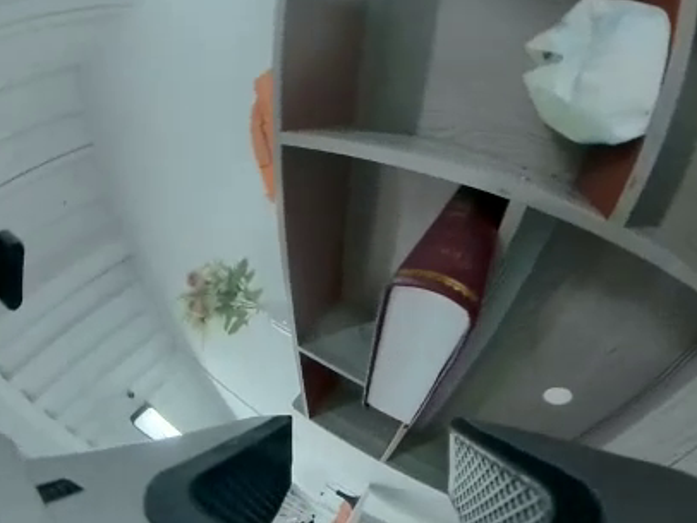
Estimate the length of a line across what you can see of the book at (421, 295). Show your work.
True span: about 4.4 cm
Edge pixels: (391, 279), (473, 323)
Span in the image = sqrt((473 - 391)^2 + (323 - 279)^2) = 93 px
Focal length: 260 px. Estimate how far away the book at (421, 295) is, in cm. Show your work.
Depth = focal length * true span / span in the image = 260 * 4.4 / 93 = 12.3 cm
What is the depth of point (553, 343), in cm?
34.1
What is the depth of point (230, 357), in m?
1.155
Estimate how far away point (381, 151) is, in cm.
18.6
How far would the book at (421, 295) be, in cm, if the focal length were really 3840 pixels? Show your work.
Depth = focal length * true span / span in the image = 3840 * 4.4 / 93 = 181.7 cm
